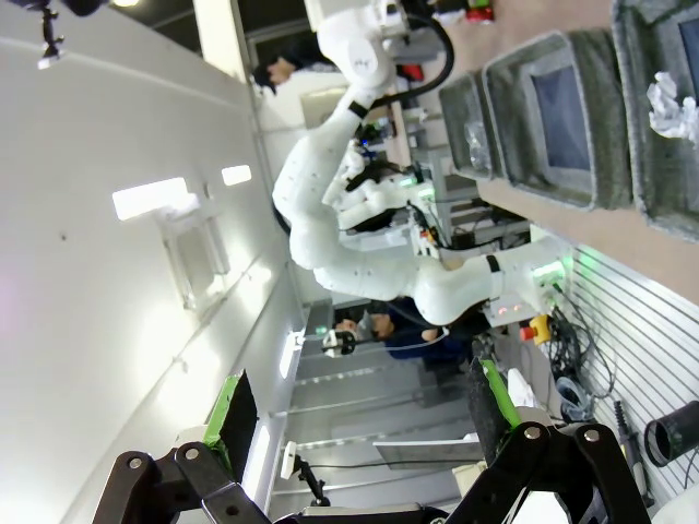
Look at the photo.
Calculate the distance from the surface at [546, 308] to the surface at [138, 326].
A) 2.30 m
B) 3.42 m
A
how far away is the surface at [264, 332] from the camera in this shot
A) 4.61 m
B) 6.63 m
A
Farther one, the surface at [546, 308] or the surface at [134, 37]?
A) the surface at [546, 308]
B) the surface at [134, 37]
B
